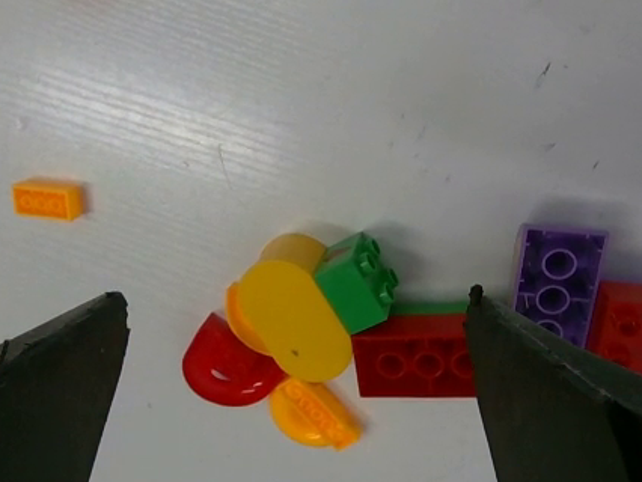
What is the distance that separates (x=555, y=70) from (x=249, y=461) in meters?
0.26

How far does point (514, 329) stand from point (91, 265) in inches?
9.94

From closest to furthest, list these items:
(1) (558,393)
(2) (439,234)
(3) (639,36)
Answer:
(1) (558,393)
(3) (639,36)
(2) (439,234)

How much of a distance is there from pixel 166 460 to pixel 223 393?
3.26 inches

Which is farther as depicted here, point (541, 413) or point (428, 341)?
point (428, 341)

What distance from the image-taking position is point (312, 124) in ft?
0.85

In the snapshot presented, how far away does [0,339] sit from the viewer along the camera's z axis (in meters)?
0.34

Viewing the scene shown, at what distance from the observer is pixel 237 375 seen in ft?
0.97

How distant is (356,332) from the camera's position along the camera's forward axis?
0.26 meters

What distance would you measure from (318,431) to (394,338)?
86 mm

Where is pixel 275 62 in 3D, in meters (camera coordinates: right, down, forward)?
(-0.020, -0.076, 0.251)

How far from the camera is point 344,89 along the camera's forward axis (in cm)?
25.0

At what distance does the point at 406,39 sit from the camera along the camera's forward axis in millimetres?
237

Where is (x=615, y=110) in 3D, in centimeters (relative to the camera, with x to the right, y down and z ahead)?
(11.6, -5.1, 23.1)

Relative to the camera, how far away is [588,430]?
8.3 centimetres

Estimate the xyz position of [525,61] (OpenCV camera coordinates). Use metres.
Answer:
(0.080, -0.071, 0.231)

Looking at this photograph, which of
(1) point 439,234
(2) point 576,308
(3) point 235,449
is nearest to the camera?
(2) point 576,308

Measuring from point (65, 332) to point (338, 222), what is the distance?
170 mm

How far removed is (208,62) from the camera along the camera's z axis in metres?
0.26

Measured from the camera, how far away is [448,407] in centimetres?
29.9

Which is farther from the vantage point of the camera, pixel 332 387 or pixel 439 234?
pixel 332 387

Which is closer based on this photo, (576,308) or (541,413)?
(541,413)

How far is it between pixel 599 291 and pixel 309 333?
12.1 centimetres
